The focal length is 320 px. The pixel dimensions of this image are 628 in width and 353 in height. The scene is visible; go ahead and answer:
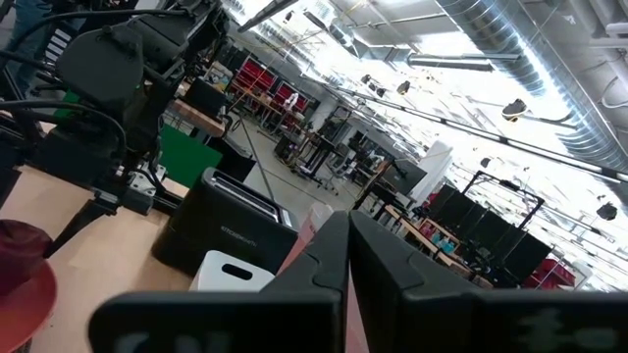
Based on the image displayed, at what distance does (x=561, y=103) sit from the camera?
8.935 ft

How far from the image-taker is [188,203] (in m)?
0.552

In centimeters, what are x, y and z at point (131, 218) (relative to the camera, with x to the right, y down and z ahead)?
(-35.0, 8.7, 61.8)

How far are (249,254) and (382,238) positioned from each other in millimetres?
544

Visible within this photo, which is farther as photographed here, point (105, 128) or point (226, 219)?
point (226, 219)

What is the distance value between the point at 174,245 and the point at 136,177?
9.37 inches

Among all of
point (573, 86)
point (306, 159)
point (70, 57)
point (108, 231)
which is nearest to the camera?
point (70, 57)

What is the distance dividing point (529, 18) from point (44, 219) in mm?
3076

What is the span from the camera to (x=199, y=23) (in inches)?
18.59

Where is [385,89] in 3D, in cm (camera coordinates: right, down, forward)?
(113.9, -130.4, 496.8)

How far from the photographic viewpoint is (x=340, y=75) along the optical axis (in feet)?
16.715

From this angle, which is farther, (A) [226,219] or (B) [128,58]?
(A) [226,219]

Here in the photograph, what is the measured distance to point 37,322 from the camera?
32.0 cm

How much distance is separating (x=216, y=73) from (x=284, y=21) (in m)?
3.267

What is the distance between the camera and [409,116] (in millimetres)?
4872

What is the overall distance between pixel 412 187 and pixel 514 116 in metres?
1.410

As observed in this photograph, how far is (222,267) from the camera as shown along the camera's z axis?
0.531 meters

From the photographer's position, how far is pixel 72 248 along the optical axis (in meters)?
0.466

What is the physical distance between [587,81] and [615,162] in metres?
0.957

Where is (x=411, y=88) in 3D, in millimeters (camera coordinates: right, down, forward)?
(1532, -1302, 4897)

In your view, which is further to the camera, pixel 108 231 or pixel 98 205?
pixel 108 231

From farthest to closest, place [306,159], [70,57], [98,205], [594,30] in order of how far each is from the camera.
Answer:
[306,159]
[594,30]
[98,205]
[70,57]

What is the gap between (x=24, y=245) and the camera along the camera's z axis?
1.032 ft
